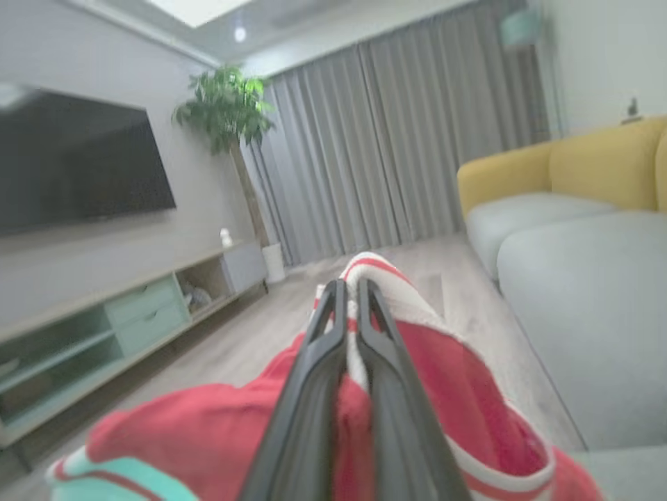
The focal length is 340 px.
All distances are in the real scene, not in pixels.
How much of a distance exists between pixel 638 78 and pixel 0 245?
10.680 ft

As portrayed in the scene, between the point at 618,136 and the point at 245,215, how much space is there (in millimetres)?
3030

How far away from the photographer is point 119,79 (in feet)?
8.13

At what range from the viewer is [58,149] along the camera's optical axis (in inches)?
72.59

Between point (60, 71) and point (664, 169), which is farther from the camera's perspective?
point (60, 71)

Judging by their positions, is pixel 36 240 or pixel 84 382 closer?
pixel 84 382

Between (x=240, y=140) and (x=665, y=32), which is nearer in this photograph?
(x=665, y=32)

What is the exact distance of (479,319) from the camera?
147.0 cm

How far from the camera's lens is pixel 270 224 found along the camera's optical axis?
4049 mm

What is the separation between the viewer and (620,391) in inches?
18.29

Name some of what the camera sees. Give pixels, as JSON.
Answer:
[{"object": "garment", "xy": [462, 390]}]

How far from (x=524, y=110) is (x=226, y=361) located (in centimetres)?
331.3

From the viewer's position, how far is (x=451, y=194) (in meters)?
3.43

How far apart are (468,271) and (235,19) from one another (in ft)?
9.53

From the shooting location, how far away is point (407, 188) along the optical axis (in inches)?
139.62

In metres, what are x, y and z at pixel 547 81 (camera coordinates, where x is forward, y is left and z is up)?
(2.862, -1.868, 1.474)

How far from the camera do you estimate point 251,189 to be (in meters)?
3.30

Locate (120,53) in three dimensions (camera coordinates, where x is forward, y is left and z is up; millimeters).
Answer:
(2521, 1535, 1419)
